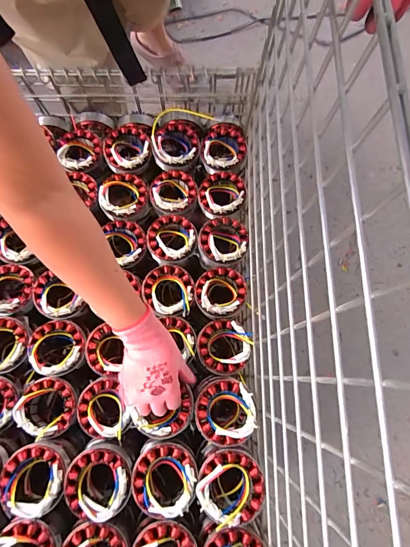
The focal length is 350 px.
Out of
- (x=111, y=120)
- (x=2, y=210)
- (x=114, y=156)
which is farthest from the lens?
(x=111, y=120)

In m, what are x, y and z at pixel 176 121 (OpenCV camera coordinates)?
(-0.055, -0.292, 0.669)

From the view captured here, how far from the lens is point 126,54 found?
53.4cm

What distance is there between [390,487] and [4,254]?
0.608 m

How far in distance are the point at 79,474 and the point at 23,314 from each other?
0.909 feet

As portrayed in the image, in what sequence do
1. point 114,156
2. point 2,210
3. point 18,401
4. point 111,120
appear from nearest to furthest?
point 2,210
point 18,401
point 114,156
point 111,120

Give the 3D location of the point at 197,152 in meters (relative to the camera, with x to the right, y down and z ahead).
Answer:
(-0.015, -0.224, 0.647)

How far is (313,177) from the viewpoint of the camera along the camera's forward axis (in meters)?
0.577

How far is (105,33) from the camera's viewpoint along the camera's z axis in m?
0.494

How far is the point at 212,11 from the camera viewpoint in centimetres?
127.4

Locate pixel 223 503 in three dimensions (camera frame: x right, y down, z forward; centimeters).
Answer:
(2.6, 31.6, 47.9)

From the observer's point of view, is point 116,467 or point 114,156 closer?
point 116,467

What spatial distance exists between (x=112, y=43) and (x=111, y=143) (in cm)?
16.3

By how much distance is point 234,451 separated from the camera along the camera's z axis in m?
0.465

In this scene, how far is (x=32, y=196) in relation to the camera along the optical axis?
0.319 meters

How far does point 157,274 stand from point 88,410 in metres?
0.234

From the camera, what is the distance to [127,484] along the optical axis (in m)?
0.459

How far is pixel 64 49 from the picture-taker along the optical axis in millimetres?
609

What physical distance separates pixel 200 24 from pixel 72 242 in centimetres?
125.6

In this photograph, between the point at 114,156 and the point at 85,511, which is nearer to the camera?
the point at 85,511

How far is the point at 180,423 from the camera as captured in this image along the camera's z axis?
1.595ft

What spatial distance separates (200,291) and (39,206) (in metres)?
0.308

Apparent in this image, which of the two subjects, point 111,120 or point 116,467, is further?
point 111,120
